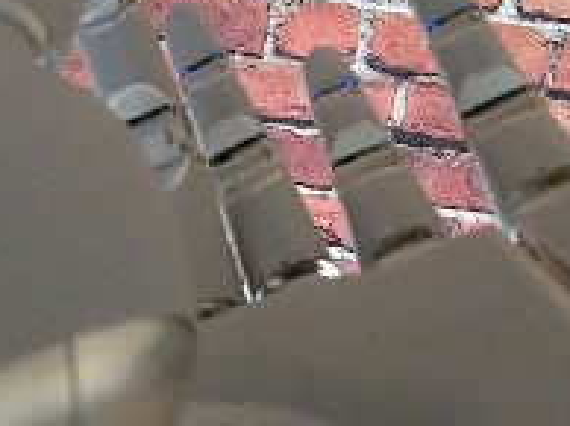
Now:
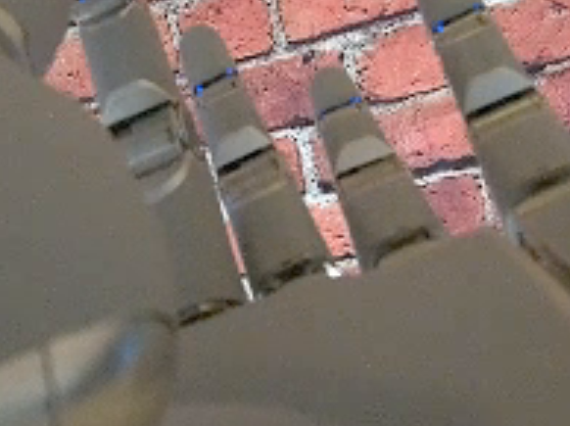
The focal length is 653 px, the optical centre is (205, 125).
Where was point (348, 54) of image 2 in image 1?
[275, 6]
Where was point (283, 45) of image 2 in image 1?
out of view
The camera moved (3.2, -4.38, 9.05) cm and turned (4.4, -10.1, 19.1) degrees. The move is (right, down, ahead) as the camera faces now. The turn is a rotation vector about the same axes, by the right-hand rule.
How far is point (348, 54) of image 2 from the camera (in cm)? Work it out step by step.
Same point in image 1: (275, 6)
Lens distortion: small, but non-square pixels can throw off triangulation
Estimated depth ≈ 59.5 cm
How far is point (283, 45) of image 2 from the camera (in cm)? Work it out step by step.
Same point in image 1: out of view, so can't triangulate
Estimated depth ≈ 60.4 cm
